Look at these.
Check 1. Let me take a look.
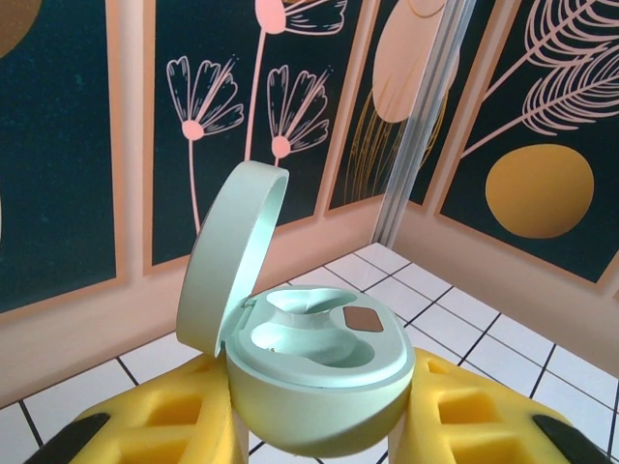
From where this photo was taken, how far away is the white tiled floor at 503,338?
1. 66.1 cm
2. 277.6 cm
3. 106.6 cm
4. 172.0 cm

1

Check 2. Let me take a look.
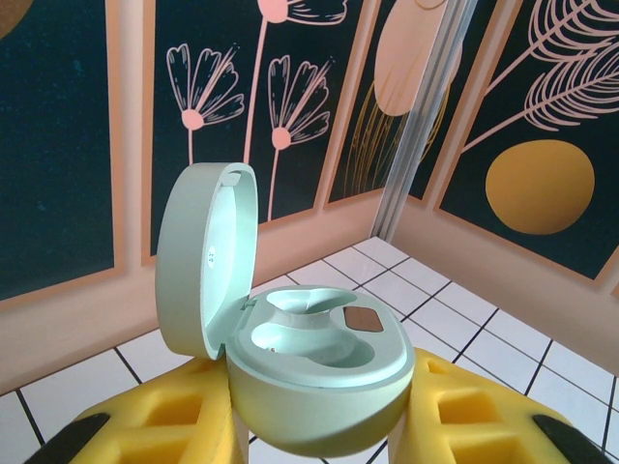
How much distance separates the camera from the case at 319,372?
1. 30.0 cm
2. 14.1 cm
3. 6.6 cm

3

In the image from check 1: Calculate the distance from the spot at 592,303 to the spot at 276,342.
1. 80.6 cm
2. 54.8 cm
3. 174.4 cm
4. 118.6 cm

1

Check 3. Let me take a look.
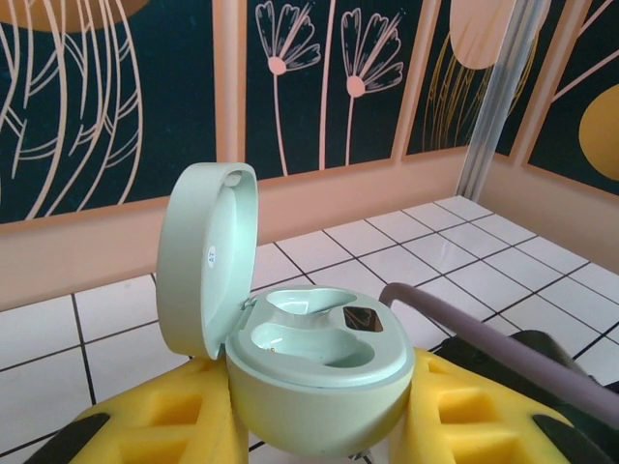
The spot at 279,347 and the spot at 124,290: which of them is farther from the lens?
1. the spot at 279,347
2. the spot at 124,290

2

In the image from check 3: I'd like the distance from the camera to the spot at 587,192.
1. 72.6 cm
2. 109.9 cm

1

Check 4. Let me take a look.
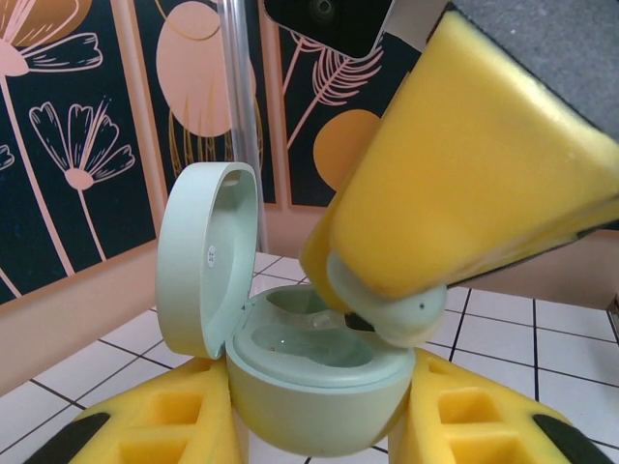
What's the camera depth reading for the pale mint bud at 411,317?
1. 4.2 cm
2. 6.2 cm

2

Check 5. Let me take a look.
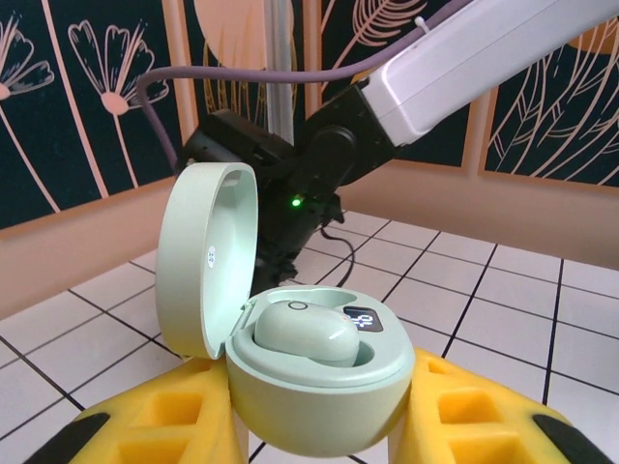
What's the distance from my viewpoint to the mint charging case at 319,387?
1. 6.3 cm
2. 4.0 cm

1

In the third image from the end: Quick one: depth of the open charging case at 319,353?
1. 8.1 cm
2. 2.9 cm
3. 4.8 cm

1

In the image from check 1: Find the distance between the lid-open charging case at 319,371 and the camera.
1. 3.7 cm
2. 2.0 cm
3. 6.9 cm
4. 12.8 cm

3

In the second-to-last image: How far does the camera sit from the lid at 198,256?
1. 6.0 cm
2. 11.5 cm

1

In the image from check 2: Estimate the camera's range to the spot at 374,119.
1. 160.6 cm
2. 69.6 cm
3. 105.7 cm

2

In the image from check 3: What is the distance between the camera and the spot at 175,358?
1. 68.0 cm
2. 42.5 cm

2

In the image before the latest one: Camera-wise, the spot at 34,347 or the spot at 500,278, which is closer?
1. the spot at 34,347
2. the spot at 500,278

1

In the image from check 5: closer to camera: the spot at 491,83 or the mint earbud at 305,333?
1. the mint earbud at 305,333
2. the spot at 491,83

1

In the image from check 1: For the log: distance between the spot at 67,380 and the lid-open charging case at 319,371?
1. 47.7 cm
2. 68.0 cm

1

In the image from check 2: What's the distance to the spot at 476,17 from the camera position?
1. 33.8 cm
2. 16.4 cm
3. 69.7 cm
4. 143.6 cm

3

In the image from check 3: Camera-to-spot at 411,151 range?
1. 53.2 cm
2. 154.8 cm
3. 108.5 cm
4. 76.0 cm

4

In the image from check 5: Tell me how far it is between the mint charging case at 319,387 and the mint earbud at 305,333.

1.1 cm

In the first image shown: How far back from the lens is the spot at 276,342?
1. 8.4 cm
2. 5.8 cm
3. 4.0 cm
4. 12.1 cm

1

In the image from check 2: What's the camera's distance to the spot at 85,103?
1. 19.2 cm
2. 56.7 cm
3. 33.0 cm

3

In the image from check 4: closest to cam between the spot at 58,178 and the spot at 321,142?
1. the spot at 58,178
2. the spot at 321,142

1

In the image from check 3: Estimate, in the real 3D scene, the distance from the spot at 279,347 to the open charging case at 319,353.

0.9 cm

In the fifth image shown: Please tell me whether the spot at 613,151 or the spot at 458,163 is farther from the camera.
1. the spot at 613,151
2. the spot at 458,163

2

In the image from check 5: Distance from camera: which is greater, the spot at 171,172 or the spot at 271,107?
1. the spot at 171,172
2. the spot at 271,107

2

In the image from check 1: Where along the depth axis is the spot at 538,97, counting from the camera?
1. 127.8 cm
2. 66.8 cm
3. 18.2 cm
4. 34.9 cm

2

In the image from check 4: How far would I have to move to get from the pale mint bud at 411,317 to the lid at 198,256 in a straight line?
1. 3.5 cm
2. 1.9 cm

1

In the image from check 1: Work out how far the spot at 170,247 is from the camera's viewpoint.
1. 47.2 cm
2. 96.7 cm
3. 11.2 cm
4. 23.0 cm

1

